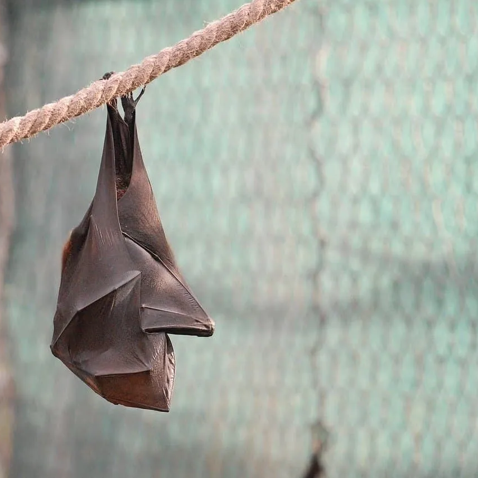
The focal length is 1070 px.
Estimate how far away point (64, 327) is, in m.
0.94
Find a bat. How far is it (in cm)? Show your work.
Pixel: (124, 281)
Opposite edges: (110, 73), (127, 404)
Span in the image = sqrt((127 - 110)**2 + (404 - 73)**2) = 331 px
Physical span ~ 29.0 cm
Distance = focal length * physical span / span in the image = 1070 * 29.0 / 331 = 93.7 cm
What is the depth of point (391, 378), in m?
1.22
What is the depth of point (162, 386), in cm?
94.2
